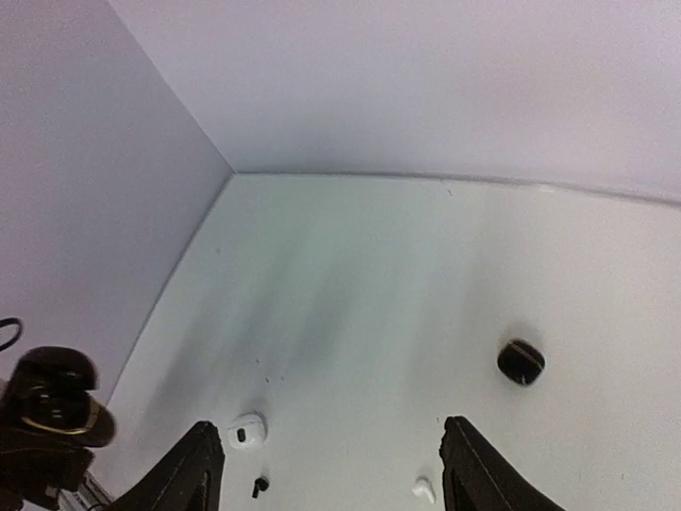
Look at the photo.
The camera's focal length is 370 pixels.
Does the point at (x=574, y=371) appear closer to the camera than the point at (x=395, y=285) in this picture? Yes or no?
yes

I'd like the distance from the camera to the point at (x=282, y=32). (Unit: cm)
45.2

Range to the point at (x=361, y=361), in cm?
45.9

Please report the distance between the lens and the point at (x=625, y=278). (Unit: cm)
37.5

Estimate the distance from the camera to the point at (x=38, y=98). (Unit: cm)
40.5

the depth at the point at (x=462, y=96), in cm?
44.8

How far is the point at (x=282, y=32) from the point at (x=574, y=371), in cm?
58.3

